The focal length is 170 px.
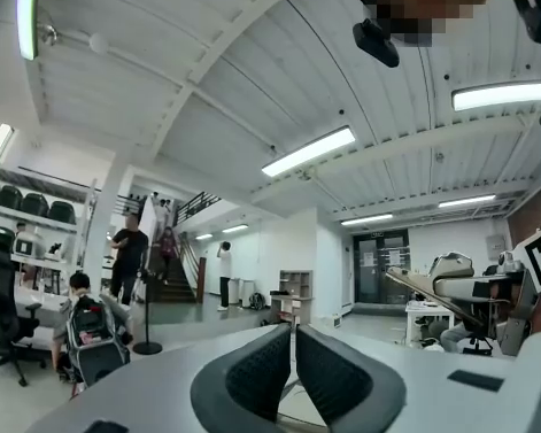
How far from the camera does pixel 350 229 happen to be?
5073mm

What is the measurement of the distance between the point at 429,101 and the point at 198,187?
343.0 cm

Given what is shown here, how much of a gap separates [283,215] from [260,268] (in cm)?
154.0

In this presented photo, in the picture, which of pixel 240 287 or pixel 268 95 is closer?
pixel 268 95

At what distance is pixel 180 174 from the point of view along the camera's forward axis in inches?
109.19

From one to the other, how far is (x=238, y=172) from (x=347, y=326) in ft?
12.670

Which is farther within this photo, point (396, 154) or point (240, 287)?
point (240, 287)

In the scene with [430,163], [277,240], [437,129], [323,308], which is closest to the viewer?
[437,129]

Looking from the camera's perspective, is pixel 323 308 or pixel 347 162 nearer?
pixel 347 162

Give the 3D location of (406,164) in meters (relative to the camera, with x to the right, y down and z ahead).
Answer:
(2.118, -0.891, 2.247)

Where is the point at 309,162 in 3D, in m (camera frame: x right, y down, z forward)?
(0.596, -0.855, 2.625)

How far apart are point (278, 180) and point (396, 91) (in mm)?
2251

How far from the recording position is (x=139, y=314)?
2300mm

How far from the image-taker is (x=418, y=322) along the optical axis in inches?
89.88

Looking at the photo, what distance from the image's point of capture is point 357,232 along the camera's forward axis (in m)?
5.062

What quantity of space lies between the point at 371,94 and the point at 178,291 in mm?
5434

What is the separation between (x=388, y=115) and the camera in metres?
1.565

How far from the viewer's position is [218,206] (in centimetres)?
453.6

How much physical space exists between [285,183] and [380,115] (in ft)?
5.967

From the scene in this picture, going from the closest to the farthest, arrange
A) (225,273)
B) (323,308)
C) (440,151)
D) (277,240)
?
(440,151) < (323,308) < (225,273) < (277,240)

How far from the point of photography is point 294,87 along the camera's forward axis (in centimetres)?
150.3

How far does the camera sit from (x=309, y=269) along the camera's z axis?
3.542 metres

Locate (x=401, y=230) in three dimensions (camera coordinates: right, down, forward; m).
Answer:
(3.852, 0.323, 4.251)
